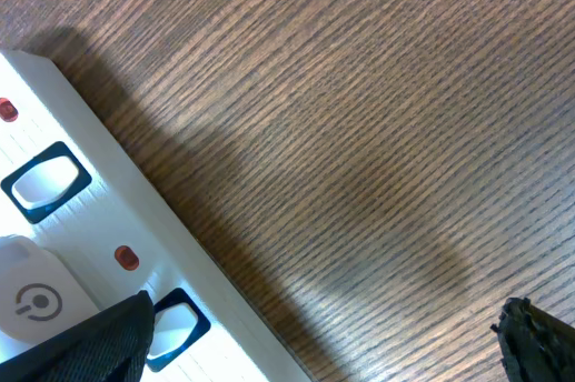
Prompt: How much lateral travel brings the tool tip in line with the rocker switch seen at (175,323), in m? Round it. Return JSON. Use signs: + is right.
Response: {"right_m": -0.04}

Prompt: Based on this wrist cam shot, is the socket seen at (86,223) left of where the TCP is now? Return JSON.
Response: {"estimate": true}

